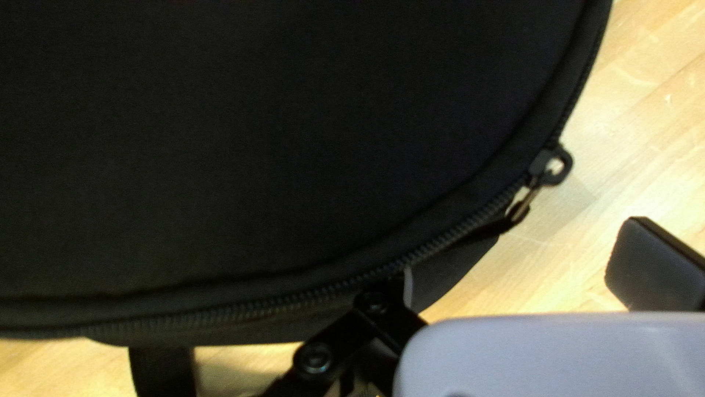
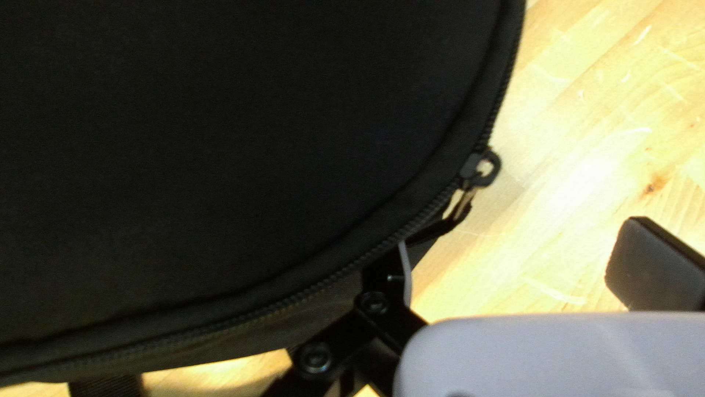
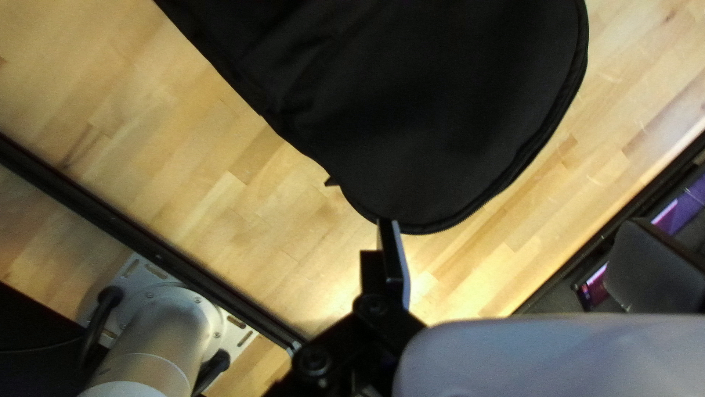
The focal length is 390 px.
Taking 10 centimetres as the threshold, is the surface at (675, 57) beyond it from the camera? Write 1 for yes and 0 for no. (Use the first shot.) 1
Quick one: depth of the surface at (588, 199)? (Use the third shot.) About 53.2 centimetres.
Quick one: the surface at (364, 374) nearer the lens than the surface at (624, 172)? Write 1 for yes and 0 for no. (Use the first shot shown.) 1
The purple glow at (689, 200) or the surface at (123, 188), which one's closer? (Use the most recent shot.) The surface at (123, 188).
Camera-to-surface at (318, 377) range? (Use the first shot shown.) About 9.1 centimetres.
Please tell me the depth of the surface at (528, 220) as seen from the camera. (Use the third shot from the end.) About 21.4 centimetres.
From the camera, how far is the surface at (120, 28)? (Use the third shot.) About 38.9 centimetres.
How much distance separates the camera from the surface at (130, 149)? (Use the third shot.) About 42.7 centimetres.
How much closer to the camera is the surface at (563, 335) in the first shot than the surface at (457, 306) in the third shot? 47.8 centimetres.
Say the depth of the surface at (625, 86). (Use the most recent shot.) About 49.6 centimetres.
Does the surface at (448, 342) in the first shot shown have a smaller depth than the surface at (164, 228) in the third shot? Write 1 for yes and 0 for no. 1
